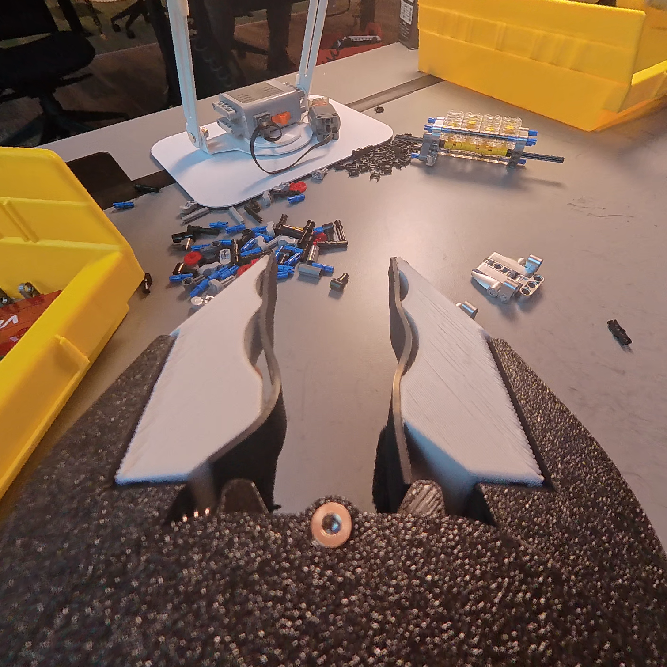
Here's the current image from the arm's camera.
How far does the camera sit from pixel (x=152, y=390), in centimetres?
8.1 cm

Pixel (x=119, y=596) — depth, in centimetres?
4.9 cm

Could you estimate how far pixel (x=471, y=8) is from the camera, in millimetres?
368 mm

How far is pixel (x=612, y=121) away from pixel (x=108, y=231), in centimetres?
48.0 cm

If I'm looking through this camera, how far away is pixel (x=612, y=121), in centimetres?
35.2 cm

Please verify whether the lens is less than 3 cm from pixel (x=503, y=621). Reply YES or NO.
NO

